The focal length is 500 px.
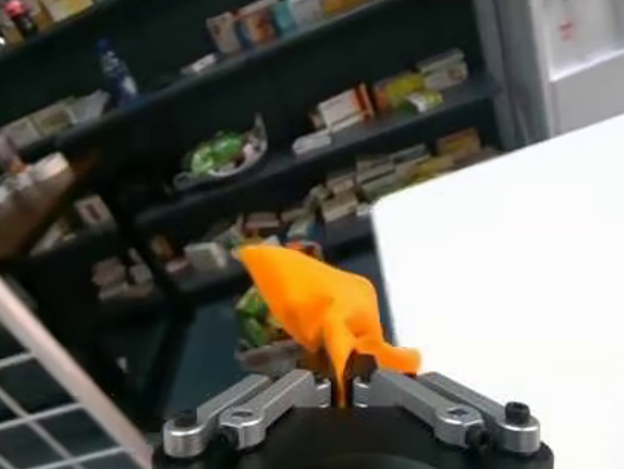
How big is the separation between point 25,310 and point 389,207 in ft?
1.470

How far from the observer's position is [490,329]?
1.395ft

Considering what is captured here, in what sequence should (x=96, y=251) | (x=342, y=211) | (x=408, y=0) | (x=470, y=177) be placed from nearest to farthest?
(x=470, y=177) < (x=408, y=0) < (x=342, y=211) < (x=96, y=251)

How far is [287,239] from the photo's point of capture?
2015 millimetres

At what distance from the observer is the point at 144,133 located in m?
1.969

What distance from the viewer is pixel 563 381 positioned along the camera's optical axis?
36.1 centimetres

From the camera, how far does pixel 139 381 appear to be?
1.814 metres

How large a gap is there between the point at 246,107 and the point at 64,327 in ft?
3.315

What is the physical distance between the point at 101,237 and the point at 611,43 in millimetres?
1851

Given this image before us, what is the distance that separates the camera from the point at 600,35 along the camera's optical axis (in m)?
1.467

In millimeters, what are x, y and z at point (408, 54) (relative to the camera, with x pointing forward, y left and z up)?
(1813, -346, 648)

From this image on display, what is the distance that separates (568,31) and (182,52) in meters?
1.278

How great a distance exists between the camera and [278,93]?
189.1cm

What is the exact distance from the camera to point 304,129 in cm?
196.4

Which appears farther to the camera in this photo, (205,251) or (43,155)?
(205,251)

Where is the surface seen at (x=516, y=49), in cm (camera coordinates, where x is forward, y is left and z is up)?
(159.7, -65.1, 58.7)

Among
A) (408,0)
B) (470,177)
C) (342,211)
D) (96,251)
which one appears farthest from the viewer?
(96,251)

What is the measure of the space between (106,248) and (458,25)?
172.7 cm

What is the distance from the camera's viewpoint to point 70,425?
186.4 centimetres

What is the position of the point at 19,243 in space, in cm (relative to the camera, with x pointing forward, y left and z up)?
(117.9, 69.5, -2.2)

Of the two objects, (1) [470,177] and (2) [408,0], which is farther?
(2) [408,0]

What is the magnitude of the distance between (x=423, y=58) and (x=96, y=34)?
1.178 metres

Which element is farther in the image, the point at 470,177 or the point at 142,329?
the point at 142,329
